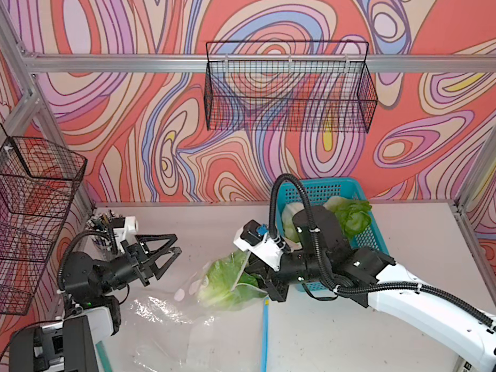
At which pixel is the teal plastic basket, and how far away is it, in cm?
(372, 238), 103.1 cm
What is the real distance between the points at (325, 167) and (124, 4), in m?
0.65
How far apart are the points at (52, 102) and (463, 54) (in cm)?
101.1
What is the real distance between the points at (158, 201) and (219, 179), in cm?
21.6
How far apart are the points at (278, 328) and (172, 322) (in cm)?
25.8
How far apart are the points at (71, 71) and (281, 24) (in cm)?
50.9
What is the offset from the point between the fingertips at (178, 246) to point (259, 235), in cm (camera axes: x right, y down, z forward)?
16.6, -2.0, -16.7
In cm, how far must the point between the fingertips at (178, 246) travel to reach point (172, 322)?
24.2
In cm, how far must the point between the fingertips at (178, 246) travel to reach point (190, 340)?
25.3
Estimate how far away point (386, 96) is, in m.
1.00
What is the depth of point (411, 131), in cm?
107.5
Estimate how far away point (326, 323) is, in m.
0.97
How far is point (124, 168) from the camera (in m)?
1.16
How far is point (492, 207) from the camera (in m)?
1.12
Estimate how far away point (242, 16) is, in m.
0.86
